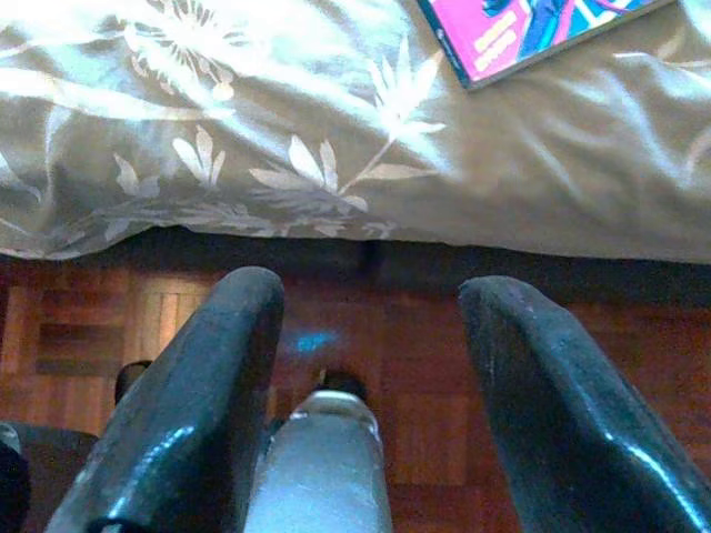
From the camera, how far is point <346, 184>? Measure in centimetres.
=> 27.4
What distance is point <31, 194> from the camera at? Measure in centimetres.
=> 27.4
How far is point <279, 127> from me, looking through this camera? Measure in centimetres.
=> 25.4
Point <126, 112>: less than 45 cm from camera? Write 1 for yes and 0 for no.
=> 1
